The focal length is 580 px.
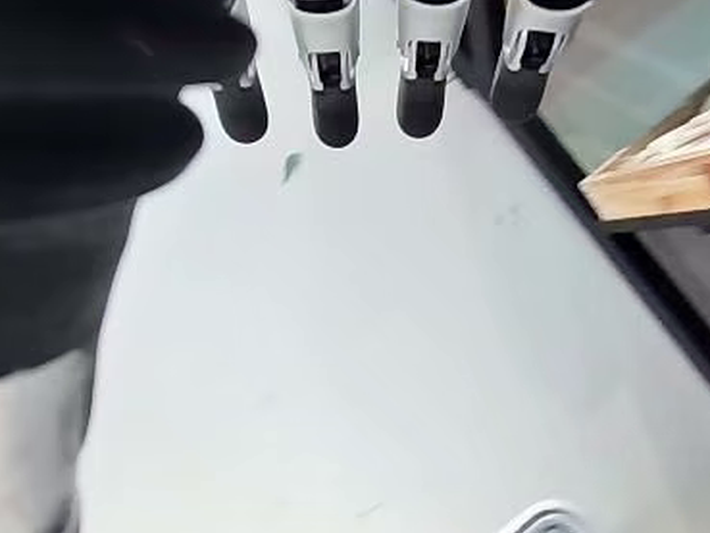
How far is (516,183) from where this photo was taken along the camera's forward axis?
80.2cm

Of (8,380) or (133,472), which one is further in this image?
(133,472)

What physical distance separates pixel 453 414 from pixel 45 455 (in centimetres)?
69.5

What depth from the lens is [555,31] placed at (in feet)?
0.496

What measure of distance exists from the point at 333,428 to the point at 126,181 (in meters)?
0.673

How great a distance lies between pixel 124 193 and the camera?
6.4 cm

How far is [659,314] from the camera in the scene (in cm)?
80.9

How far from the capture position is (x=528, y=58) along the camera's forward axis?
0.165 metres

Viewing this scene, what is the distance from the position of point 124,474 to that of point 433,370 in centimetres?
37.7

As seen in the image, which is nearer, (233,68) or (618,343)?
(233,68)

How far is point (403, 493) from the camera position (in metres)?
0.708

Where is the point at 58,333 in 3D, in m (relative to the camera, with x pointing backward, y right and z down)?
(-0.071, -0.037, 0.008)

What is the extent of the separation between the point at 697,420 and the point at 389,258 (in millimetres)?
451

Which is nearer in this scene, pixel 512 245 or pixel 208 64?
pixel 208 64

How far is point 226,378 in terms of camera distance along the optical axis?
69.1cm

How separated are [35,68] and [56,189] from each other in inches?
0.51

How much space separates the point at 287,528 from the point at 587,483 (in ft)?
1.210

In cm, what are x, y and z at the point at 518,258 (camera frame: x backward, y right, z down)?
(-78.7, 21.6, -1.2)

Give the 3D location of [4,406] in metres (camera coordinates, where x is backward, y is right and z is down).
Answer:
(-0.071, -0.043, 0.017)

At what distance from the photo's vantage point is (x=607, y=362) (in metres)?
0.788

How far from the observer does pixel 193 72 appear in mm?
63
